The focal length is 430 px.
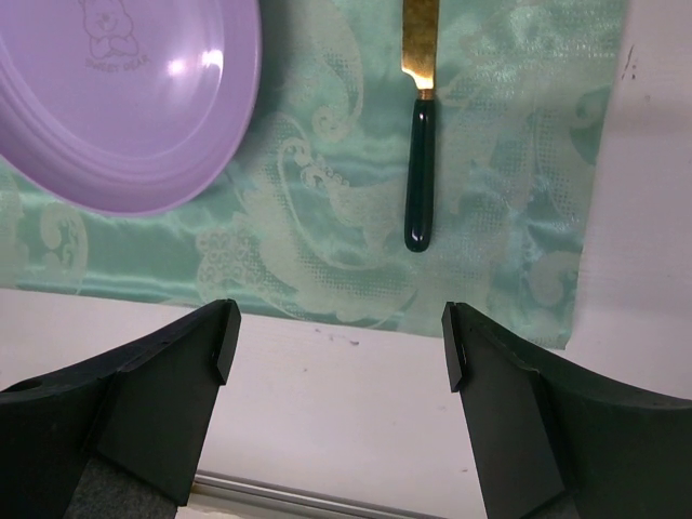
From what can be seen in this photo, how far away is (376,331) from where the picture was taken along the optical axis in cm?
27.9

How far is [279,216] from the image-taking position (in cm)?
25.5

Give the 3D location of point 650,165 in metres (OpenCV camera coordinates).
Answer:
(0.142, -0.044, 0.202)

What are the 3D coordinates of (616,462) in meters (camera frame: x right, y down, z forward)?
(0.034, 0.027, 0.055)

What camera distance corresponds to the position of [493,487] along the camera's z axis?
0.102 m

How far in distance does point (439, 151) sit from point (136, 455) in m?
0.185

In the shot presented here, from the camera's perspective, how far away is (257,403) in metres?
0.333

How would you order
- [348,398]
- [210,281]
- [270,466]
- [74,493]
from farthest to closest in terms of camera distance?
1. [270,466]
2. [348,398]
3. [210,281]
4. [74,493]

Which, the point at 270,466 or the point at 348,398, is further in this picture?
the point at 270,466

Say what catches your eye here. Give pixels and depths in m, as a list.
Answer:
- purple plate (131, 97): 0.241 m
- knife (421, 162): 0.216 m

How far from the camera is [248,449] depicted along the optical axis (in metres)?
0.360

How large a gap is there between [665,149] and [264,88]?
0.655ft

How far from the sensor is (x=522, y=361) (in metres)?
0.090

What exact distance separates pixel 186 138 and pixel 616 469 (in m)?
0.249

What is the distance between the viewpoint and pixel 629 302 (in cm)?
23.3

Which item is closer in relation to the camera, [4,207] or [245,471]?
[4,207]

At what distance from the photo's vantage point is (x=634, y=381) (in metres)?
0.253

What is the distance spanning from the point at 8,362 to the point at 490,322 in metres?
0.443
